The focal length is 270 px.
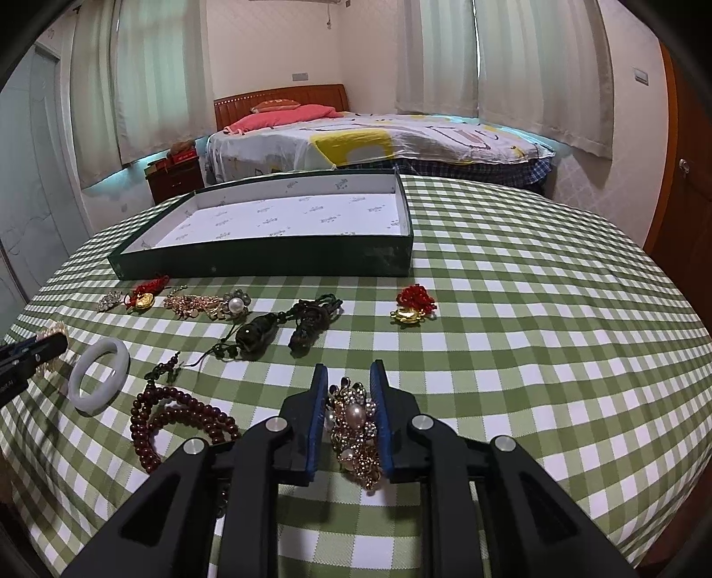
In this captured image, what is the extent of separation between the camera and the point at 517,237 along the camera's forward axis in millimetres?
257

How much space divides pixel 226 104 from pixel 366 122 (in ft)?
5.879

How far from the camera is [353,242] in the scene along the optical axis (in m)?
0.189

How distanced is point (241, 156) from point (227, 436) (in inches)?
46.47

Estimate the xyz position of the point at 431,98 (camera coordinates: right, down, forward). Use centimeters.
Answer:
(60.5, -147.8, 146.4)

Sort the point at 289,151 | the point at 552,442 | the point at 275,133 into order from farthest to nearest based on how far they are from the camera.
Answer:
the point at 275,133, the point at 289,151, the point at 552,442

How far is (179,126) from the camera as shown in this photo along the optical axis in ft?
5.352

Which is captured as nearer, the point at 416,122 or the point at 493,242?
the point at 493,242

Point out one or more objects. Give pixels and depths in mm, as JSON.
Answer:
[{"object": "box", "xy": [267, 262], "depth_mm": 210}, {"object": "dark pendant", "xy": [258, 336], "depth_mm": 155}]

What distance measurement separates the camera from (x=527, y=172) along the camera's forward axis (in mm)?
993

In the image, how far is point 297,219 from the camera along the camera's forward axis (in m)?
0.302

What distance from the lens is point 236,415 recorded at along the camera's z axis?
125 mm

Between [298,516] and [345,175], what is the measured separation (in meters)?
0.375

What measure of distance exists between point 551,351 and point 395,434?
13.5 cm

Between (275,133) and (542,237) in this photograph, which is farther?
(275,133)

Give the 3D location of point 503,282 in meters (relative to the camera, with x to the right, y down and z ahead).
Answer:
(0.126, -0.018, 0.194)

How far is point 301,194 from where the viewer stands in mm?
370

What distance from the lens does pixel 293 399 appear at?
91mm
